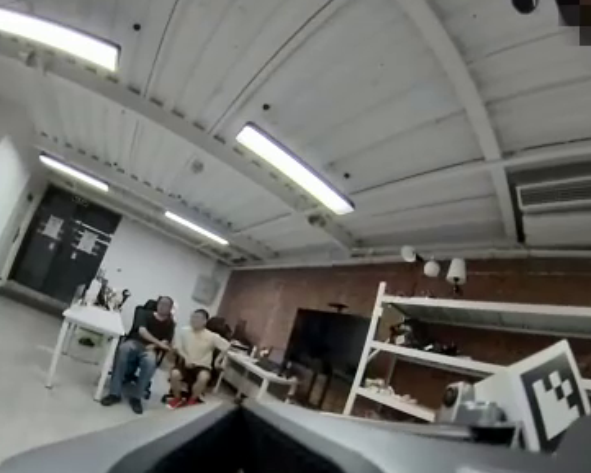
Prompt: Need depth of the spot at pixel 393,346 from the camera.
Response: 76.8 in.

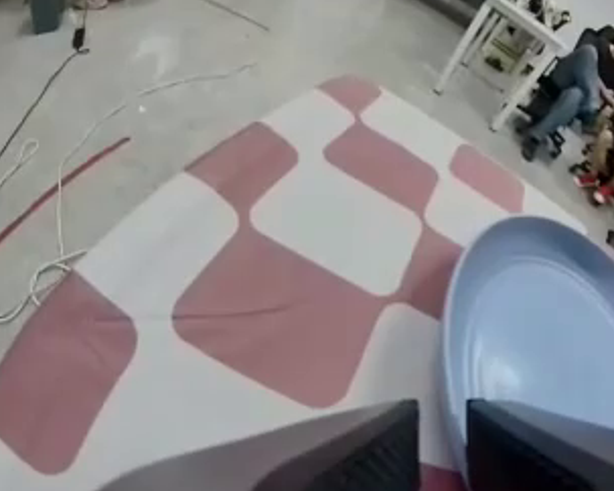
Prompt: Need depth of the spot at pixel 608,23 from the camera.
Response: 91.4 in.

